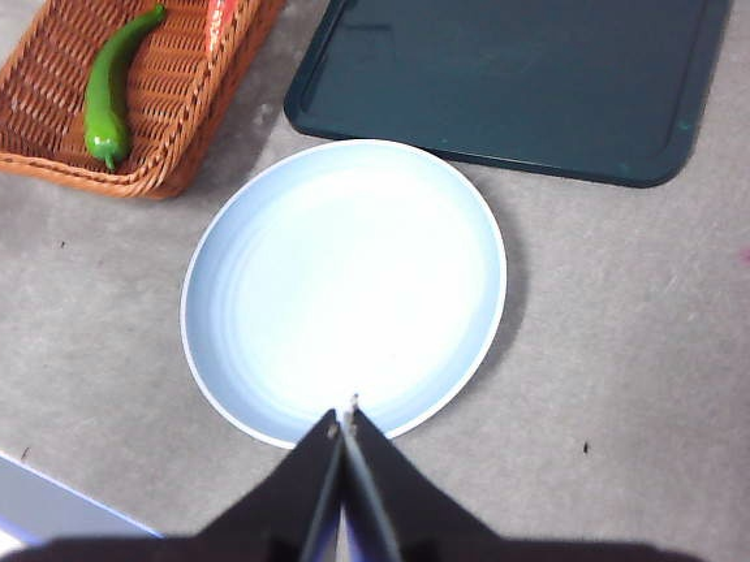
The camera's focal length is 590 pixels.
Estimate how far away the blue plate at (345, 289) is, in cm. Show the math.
Actual span: about 19.7 cm
Opposite edges: (179, 310), (507, 274)
Apparent span = sqrt((507 - 179)^2 + (310 - 274)^2) = 330 px
Distance from the camera = focal length * actual span / apparent span = 590 * 19.7 / 330 = 35.2 cm
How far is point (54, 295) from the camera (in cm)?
43.5
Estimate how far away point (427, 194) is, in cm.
37.2
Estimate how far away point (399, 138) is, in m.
0.392
